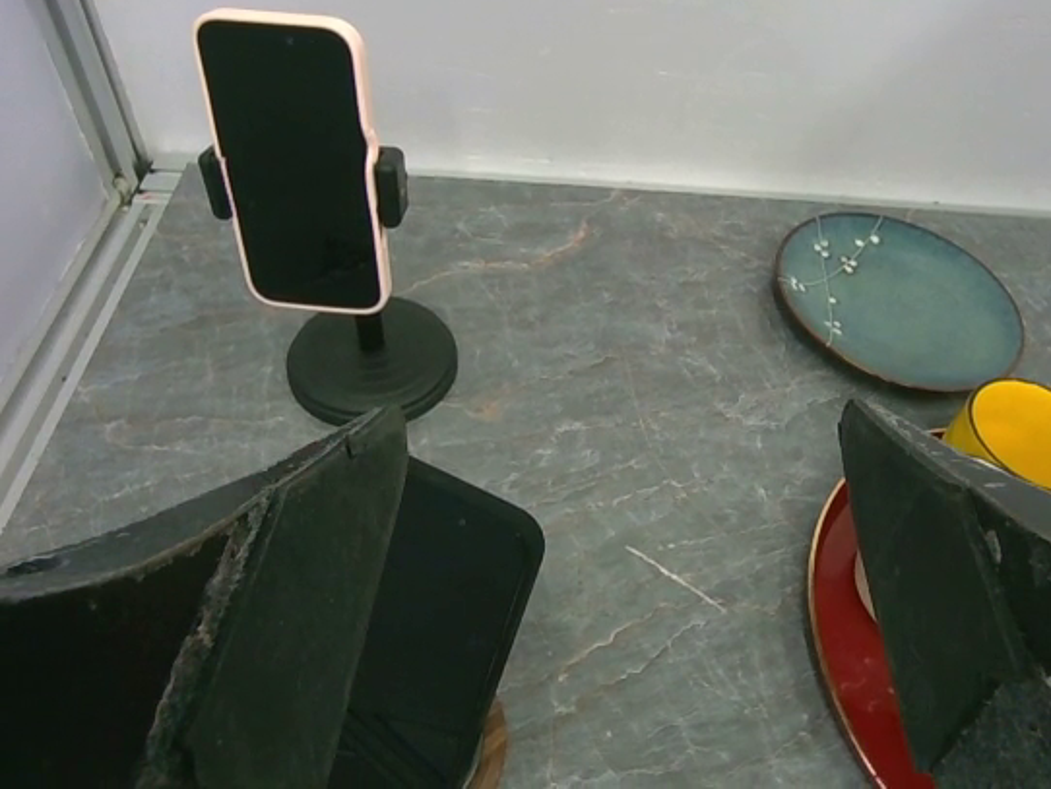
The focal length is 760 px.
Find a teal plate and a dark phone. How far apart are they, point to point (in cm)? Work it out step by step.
Teal plate: pixel (885, 293), depth ~ 65.8 cm
Dark phone: pixel (282, 82), depth ~ 34.0 cm
Offset in the image plane ~ 38.6 cm
Depth offset = 65.8 - 34.0 = 31.8 cm
Straight-line distance = sqrt(offset in the image plane**2 + depth offset**2) = sqrt(38.6**2 + 31.8**2) = 50.0 cm
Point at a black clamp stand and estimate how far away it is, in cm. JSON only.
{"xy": [351, 363], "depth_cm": 50.4}
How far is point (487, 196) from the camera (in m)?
0.678
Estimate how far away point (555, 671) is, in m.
0.405
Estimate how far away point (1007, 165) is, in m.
0.793
